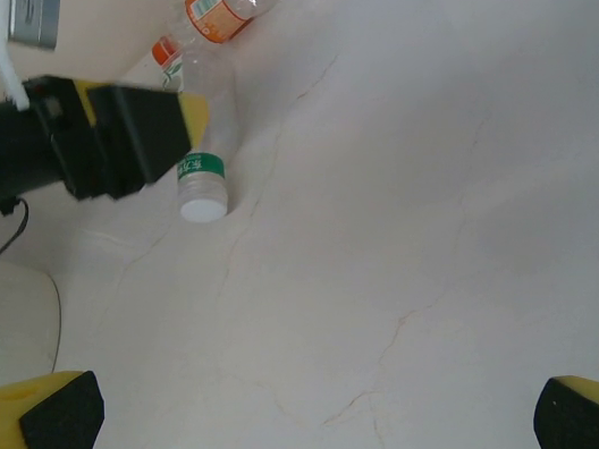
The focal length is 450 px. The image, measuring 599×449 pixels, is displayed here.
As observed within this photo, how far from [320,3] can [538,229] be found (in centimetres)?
28.2

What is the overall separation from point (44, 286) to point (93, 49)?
12.10 inches

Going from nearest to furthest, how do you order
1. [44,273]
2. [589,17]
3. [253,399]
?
[589,17] → [253,399] → [44,273]

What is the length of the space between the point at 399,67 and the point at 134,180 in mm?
200

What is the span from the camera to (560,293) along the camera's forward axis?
0.712ft

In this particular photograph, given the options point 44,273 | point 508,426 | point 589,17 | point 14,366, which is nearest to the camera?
point 508,426

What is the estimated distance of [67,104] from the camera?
0.868 feet

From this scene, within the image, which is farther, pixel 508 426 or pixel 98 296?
pixel 98 296

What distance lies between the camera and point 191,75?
39.8 cm

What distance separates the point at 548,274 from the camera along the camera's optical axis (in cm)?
22.3

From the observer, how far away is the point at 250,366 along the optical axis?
1.081ft

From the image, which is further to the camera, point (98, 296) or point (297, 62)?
point (98, 296)

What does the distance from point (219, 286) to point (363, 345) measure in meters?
0.148

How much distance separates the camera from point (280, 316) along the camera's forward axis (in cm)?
32.5

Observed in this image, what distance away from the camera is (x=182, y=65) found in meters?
0.402

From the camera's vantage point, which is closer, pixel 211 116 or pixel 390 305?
pixel 390 305

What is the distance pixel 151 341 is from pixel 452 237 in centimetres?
29.0

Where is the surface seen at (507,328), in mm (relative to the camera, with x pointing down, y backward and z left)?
(54, -228, -109)

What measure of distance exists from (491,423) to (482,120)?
0.568 ft

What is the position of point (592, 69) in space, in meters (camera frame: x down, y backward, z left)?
(-0.085, -0.239, -0.161)

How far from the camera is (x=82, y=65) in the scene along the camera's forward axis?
60.4 cm

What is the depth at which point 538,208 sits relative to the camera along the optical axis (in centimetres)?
23.6

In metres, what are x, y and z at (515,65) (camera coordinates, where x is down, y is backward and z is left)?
(-0.097, -0.268, -0.131)
